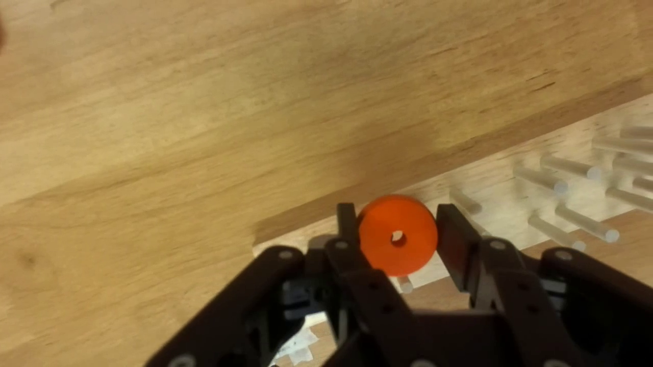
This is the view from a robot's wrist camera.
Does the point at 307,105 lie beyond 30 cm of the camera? no
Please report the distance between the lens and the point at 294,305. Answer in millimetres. 117 mm
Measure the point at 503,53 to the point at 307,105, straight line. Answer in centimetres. 10.1 cm
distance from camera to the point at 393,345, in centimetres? 7.4 cm
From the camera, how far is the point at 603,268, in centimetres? 11.1 cm
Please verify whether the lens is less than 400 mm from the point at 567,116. yes
